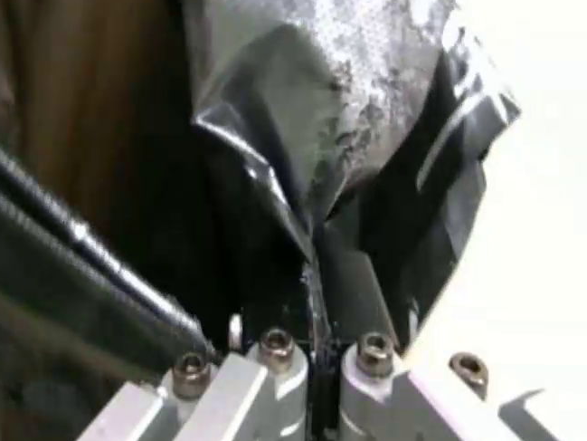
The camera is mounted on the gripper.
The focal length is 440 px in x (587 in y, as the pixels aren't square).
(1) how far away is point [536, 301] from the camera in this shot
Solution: about 30.9 centimetres
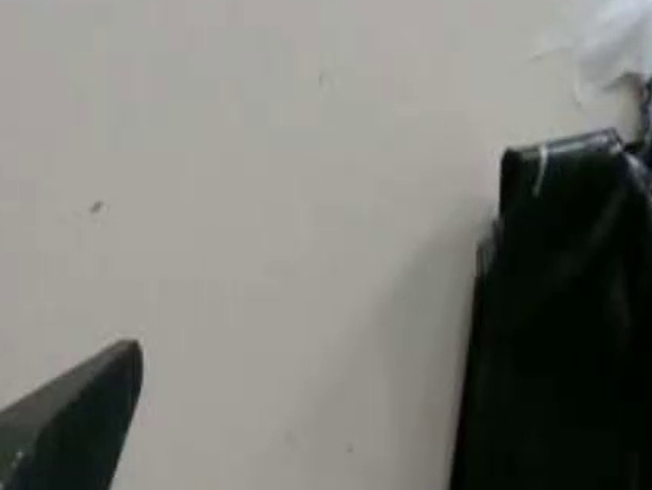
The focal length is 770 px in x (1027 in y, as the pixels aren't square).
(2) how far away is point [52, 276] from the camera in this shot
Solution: about 45.6 centimetres
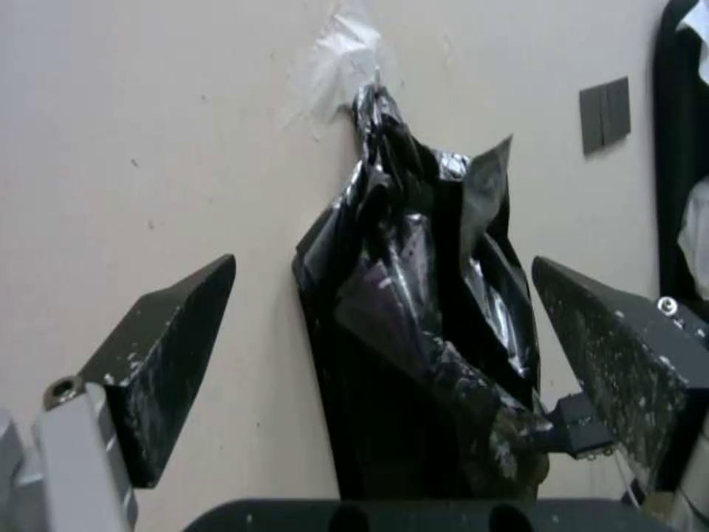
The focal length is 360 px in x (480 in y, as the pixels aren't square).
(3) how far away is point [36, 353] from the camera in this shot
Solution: about 26.0 centimetres
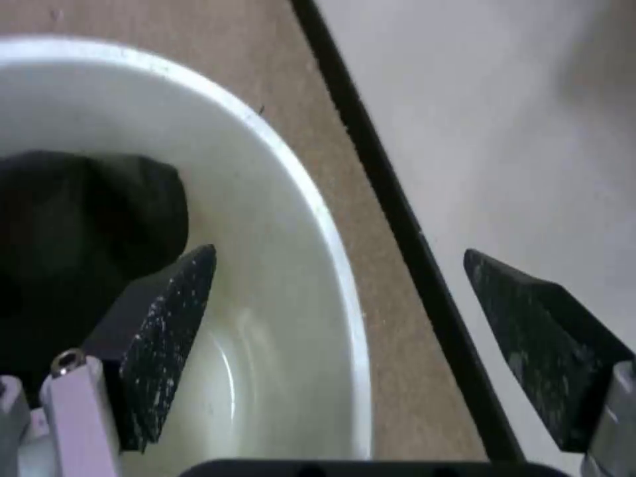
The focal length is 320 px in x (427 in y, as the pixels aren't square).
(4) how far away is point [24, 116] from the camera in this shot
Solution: about 19.2 centimetres
